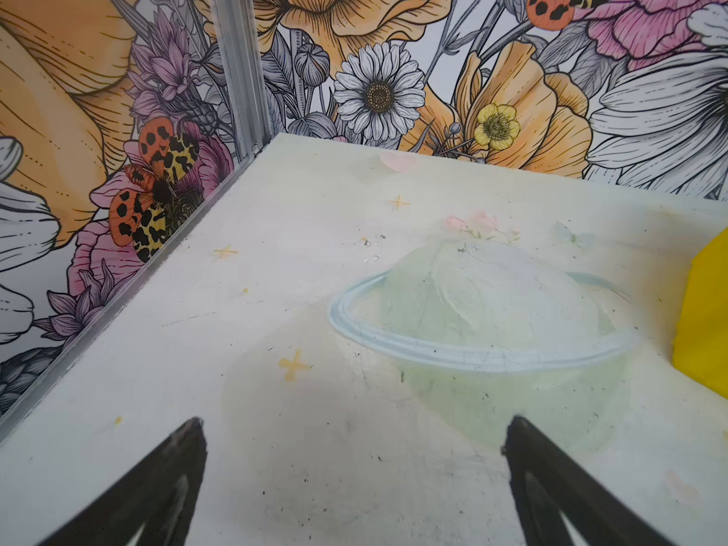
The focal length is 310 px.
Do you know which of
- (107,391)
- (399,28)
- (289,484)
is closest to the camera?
(289,484)

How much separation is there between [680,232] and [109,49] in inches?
23.68

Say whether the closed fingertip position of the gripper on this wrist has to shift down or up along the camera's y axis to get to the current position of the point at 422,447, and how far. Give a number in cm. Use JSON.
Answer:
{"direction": "down", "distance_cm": 5.3}

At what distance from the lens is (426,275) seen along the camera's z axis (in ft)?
0.946

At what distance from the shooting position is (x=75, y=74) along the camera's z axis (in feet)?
0.761

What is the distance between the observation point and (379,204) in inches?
14.12

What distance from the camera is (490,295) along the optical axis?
27.7cm

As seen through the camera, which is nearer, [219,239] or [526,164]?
[219,239]

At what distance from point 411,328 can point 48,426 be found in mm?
246

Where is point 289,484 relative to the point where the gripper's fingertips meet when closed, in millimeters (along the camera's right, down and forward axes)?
(-40, 64, 82)

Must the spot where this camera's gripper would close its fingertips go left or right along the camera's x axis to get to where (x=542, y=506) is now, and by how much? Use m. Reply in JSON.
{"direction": "right", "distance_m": 0.050}

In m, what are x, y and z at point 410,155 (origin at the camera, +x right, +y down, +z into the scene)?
(0.067, -0.159, 0.439)

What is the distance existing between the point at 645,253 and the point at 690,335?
0.123 m

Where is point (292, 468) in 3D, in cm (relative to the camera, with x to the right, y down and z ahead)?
(-4.2, 10.7, 18.3)

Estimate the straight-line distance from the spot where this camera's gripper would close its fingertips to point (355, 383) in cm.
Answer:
12.5

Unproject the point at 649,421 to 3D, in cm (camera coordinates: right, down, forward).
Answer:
(19.3, 9.3, 21.3)

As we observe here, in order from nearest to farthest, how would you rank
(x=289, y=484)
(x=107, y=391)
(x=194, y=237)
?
(x=289, y=484) < (x=107, y=391) < (x=194, y=237)

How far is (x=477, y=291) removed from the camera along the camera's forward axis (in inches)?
11.02

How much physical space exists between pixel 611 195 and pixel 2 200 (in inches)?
23.59

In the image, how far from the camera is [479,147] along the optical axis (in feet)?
1.455

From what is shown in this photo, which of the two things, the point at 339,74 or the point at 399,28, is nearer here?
the point at 399,28

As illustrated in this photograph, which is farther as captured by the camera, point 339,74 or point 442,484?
point 339,74

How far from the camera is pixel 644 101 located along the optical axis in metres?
0.367

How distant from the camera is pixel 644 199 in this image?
39.5cm

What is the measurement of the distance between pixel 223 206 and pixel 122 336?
6.30 inches

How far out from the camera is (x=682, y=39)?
1.065 feet

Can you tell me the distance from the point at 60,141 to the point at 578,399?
1.403ft
